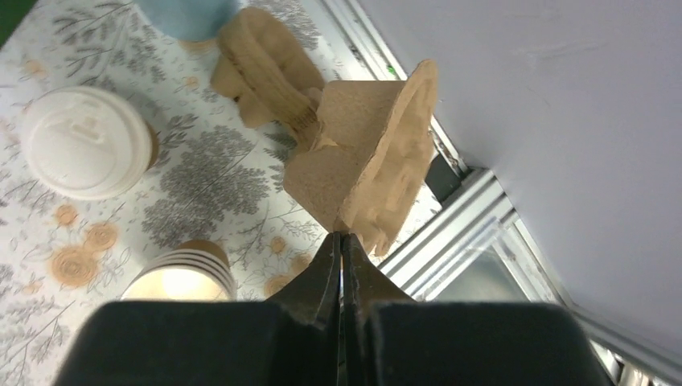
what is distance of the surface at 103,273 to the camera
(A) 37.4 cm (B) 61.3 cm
(A)
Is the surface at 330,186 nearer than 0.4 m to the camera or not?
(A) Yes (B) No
(A)
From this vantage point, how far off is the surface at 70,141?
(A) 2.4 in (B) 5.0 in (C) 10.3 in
(C)
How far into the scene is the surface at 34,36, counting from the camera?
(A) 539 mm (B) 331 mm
(B)
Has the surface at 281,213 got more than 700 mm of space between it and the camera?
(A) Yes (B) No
(B)
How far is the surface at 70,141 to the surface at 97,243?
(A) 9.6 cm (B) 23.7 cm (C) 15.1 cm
(C)
